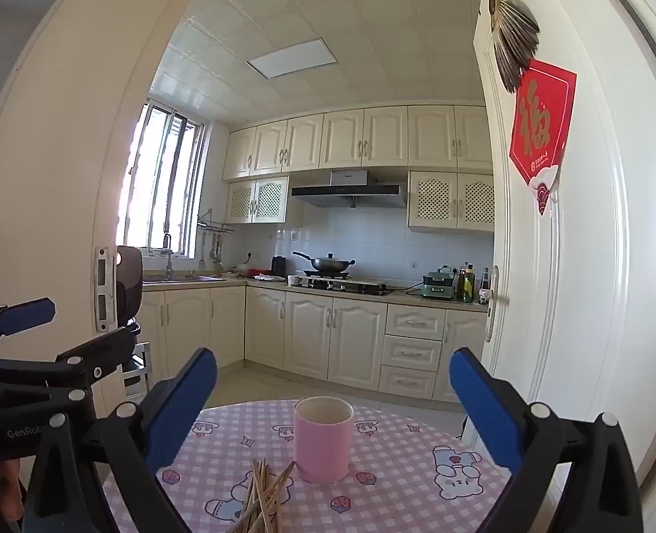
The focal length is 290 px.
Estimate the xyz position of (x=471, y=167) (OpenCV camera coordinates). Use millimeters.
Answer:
(1045, -720, 1826)

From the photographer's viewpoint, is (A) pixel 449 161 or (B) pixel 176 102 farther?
(B) pixel 176 102

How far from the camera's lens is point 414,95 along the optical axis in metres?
1.902

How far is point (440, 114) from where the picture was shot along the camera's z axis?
1.898 m

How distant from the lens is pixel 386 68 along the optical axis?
1604 mm

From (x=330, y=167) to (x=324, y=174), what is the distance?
0.149 meters

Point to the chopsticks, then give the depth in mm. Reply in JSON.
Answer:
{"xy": [260, 508], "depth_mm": 240}

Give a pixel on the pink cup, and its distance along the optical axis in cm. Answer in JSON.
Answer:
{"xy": [322, 439], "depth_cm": 31.1}

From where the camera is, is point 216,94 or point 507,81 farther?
point 216,94

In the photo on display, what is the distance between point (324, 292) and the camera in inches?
82.95

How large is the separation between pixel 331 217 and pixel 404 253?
754 millimetres

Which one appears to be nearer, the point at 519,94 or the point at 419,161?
the point at 519,94

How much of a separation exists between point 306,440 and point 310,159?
7.584 feet

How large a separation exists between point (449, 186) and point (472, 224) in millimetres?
333

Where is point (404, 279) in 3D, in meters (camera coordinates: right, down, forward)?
(0.646, 0.112, 2.388)

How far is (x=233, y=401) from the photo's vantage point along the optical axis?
1.733 meters

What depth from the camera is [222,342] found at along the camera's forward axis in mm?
2131

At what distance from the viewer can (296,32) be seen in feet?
4.216

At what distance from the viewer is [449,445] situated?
396 mm
